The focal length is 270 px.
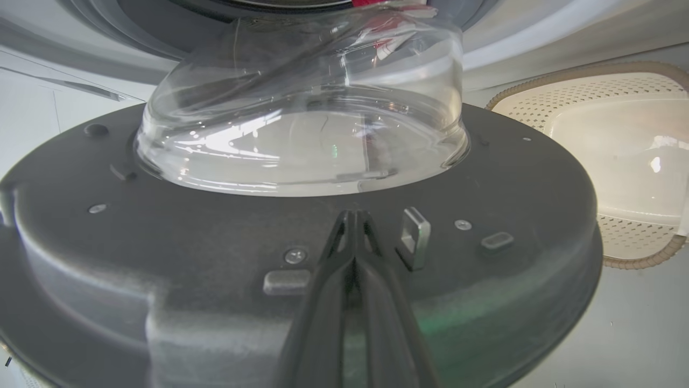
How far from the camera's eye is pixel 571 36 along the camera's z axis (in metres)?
0.253

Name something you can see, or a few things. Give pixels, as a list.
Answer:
- glass bowl (301, 124)
- latch hook (415, 237)

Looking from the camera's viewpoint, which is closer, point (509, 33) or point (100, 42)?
point (100, 42)

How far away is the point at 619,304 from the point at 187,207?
589 mm

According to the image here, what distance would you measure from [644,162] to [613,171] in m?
0.040

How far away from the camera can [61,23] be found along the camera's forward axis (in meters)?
0.181

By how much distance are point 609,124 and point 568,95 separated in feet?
0.315

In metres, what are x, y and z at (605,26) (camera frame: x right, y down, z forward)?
(0.234, -0.167, 0.226)

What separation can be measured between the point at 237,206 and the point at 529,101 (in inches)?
18.07

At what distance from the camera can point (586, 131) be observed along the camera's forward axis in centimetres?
43.2

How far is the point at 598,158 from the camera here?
42.0cm

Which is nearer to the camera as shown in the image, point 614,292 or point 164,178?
point 164,178

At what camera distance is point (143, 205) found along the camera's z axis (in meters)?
0.143

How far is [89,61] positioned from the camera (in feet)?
0.759

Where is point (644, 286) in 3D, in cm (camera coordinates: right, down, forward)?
(43.6, 10.7, 36.7)

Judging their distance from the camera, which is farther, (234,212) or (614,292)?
(614,292)

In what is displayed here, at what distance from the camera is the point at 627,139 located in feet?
1.251

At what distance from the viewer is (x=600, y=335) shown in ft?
1.380
